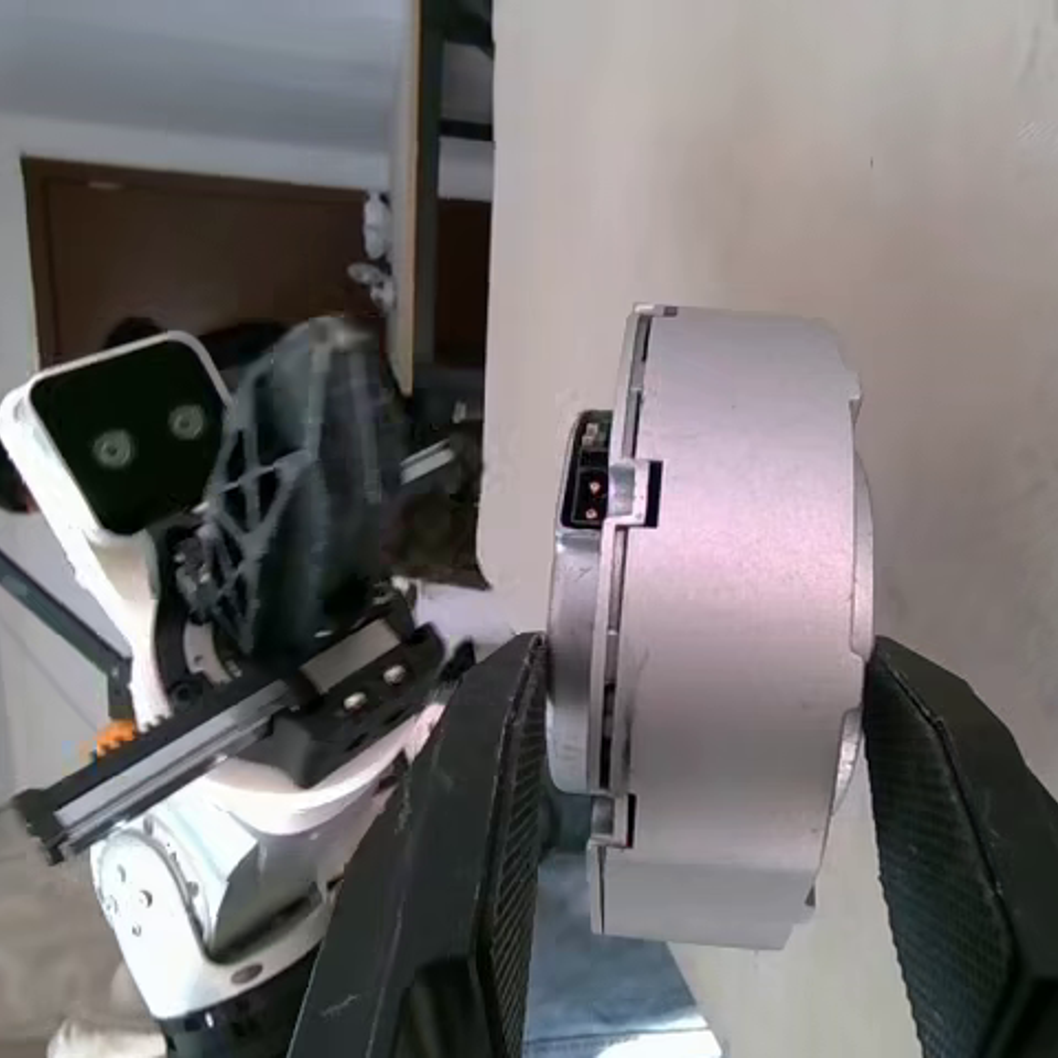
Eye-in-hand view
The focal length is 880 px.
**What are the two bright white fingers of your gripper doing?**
The fingers are black, not white.

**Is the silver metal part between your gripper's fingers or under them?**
Between

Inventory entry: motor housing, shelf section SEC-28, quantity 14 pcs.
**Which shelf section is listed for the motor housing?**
The motor housing is listed in shelf section SEC-28.

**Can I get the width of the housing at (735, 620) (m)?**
0.032 m.

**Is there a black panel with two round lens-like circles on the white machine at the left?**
Yes

